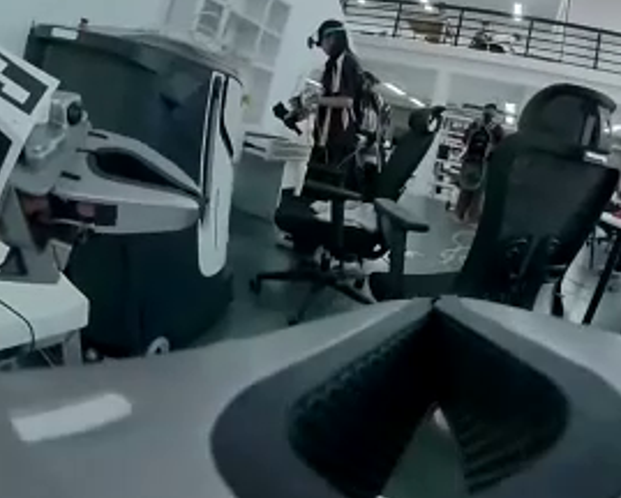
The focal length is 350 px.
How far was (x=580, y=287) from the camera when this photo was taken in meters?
2.39

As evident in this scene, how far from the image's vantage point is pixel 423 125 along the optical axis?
1563 millimetres

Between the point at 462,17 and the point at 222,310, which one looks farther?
the point at 462,17

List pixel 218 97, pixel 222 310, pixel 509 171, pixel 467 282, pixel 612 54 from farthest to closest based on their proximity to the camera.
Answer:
pixel 612 54 > pixel 222 310 > pixel 218 97 > pixel 467 282 > pixel 509 171

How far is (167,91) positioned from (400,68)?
5086mm

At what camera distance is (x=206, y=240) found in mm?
1345

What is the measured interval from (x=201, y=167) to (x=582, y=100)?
1.16 m

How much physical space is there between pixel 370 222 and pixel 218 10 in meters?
1.79

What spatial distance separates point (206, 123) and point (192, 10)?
144.8cm

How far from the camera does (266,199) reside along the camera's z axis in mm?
2989

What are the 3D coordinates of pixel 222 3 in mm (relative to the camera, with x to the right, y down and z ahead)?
(-716, -1583, 2071)

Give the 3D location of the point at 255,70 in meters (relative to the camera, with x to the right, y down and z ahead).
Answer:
(-0.522, -1.391, 2.666)

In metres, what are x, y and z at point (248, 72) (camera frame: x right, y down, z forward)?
(-0.563, -1.338, 2.613)

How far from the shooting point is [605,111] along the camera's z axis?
0.57 metres

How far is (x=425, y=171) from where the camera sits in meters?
4.80

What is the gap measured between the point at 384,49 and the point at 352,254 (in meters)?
4.62

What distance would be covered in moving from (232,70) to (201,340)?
101.3 centimetres

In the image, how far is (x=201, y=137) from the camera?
114.2 cm

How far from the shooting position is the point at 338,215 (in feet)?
4.95

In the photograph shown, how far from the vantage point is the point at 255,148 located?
234.3 centimetres

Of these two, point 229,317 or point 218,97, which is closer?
point 218,97

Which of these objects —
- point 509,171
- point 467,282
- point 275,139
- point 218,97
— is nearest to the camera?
point 509,171

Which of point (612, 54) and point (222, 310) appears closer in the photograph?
point (222, 310)
